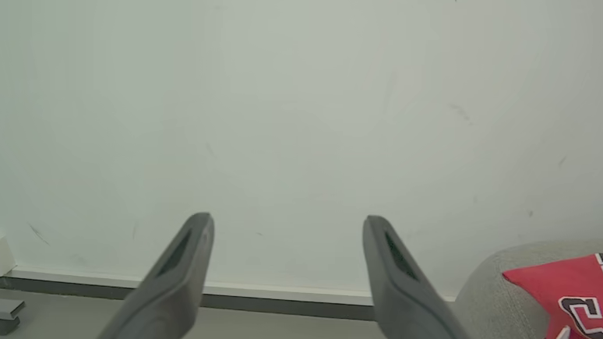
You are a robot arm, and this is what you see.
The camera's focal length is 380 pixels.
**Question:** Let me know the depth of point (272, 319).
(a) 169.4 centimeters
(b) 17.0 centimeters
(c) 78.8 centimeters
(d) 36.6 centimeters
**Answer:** c

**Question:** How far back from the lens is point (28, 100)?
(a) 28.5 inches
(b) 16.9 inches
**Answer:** a

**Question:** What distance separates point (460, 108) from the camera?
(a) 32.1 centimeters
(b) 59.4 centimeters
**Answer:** b

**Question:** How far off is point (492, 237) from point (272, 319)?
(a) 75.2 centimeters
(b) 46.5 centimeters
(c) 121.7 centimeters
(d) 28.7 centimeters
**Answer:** b

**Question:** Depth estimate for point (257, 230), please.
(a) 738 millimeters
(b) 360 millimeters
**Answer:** a

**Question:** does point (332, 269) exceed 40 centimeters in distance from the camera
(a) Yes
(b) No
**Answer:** a

